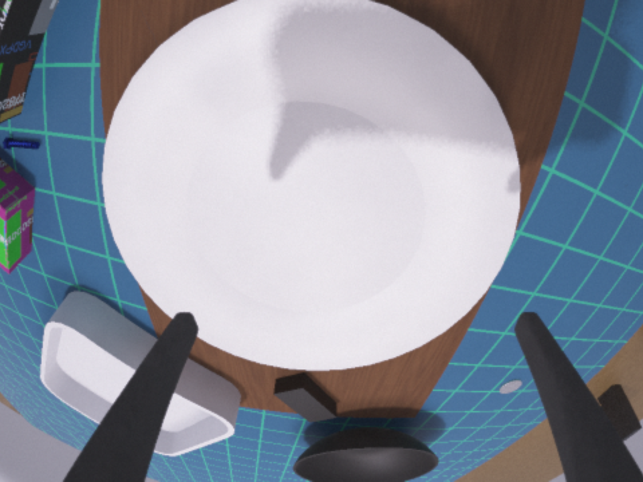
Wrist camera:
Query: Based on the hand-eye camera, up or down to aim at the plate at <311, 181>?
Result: up
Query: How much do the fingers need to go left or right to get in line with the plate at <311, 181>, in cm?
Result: left 2.2
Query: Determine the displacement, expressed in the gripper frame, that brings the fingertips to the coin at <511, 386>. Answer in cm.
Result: right 15.8, down 19.6, forward 9.9
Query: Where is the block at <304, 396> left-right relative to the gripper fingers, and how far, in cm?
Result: left 4.0
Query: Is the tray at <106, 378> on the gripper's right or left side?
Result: left
